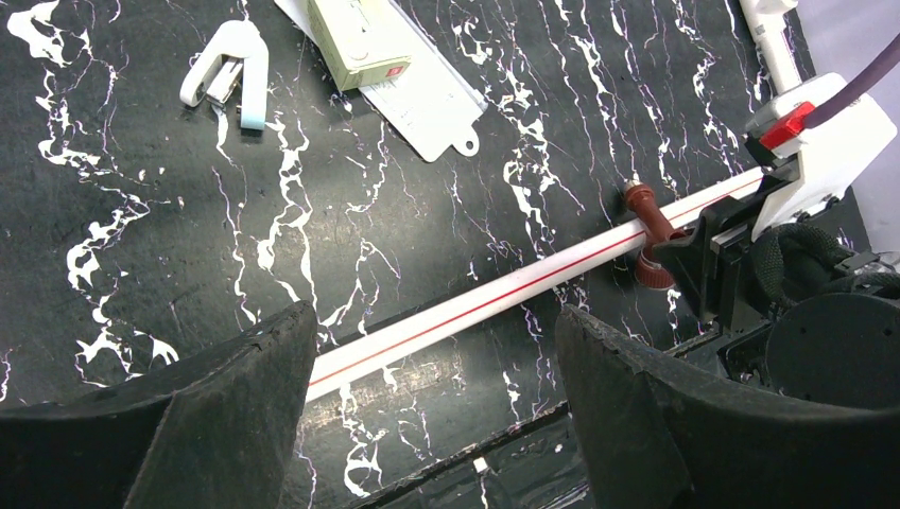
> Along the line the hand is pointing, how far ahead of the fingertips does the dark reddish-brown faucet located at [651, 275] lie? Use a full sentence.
Measured along the approach axis, the fingertips are short of the dark reddish-brown faucet located at [651, 275] by 17.4 cm.
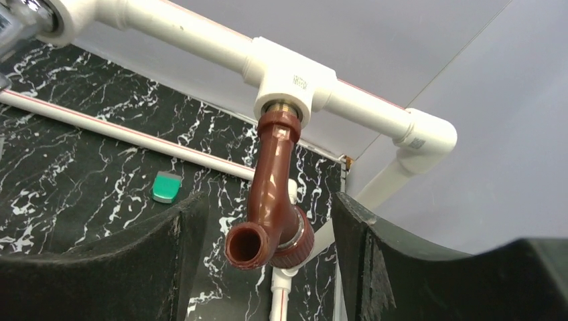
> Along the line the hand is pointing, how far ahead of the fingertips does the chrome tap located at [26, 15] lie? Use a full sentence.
Measured along the approach axis, the fingertips are short of the chrome tap located at [26, 15] by 6.6 cm.
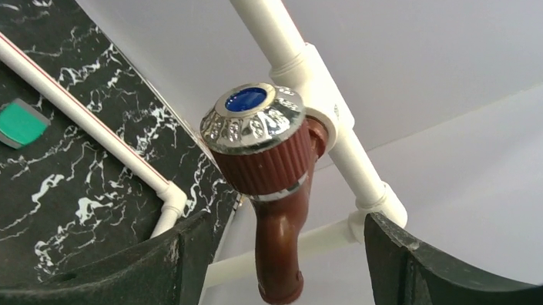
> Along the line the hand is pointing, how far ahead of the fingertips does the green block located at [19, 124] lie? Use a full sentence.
Measured along the approach axis, the fingertips are short of the green block located at [19, 124] by 22.2 cm.
